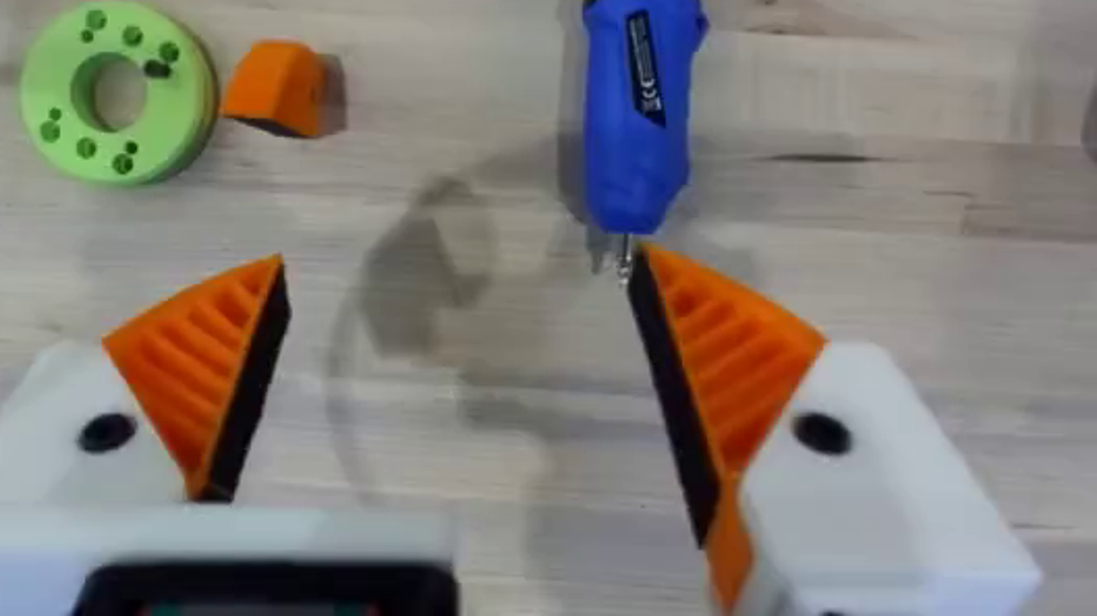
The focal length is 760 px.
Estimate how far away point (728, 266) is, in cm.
36.8
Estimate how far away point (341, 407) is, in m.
0.379
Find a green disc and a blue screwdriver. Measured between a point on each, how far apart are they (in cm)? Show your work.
Green disc: pixel (113, 32), depth ≈ 35.6 cm
Blue screwdriver: pixel (643, 15), depth ≈ 32.6 cm
Offset across the image ≈ 24.1 cm
Depth offset = 35.6 - 32.6 = 3.0 cm
Distance = sqrt(offset across the image^2 + depth offset^2) = sqrt(24.1^2 + 3.0^2) = 24.3 cm
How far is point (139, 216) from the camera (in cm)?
38.0
